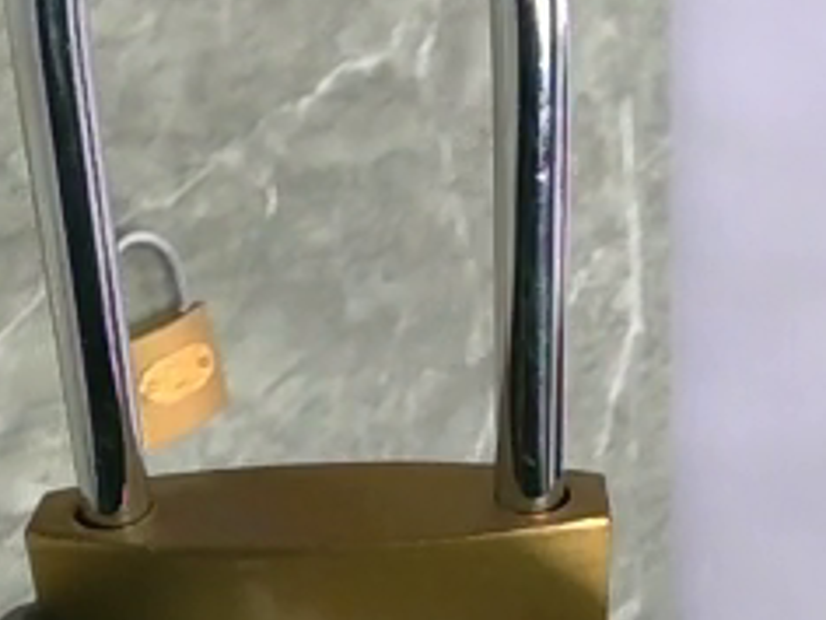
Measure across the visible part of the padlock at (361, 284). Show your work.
True size ≈ 4.6 cm
Endpoints: (54, 311), (560, 268)
Apparent size = √((560 − 54)² + (311 − 268)²) = 508 px
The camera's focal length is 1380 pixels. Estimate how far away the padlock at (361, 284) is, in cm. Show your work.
Depth = focal length × true size / apparent size = 1380 × 4.6 / 508 = 12.5 cm
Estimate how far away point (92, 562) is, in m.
0.132
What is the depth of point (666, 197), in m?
0.619
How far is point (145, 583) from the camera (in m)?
0.132
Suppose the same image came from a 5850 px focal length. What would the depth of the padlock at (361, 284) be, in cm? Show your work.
Depth = focal length × true size / apparent size = 5850 × 4.6 / 508 = 53.0 cm
